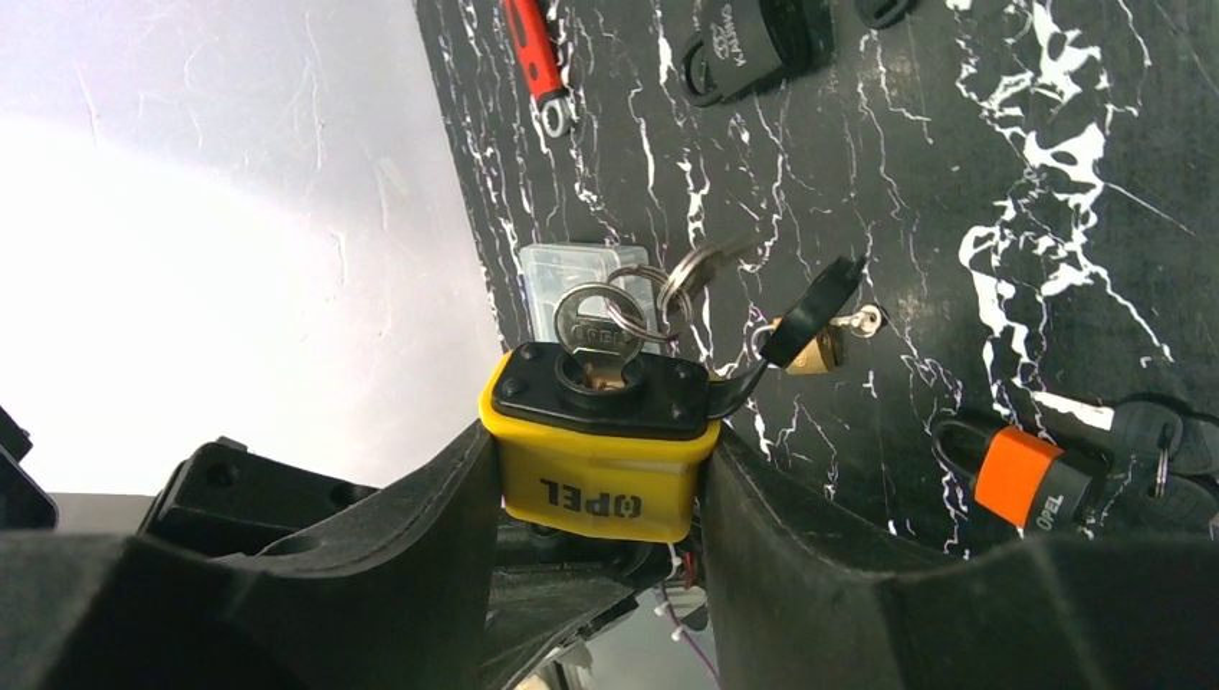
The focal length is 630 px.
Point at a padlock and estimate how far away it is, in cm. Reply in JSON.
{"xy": [1034, 480], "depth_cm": 27.5}
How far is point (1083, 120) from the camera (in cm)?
24.0
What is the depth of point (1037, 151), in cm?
25.5
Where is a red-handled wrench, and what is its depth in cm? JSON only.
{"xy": [531, 58], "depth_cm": 50.8}
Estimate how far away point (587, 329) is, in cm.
13.3
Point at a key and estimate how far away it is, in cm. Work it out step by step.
Position in the image: (594, 338)
Edge pixels: (558, 336), (637, 336)
Apparent span = 637 - 558 = 79 px
Real span ≈ 1.7 cm
Depth = focal length · real span / apparent span = 630 · 1.7 / 79 = 13.6 cm
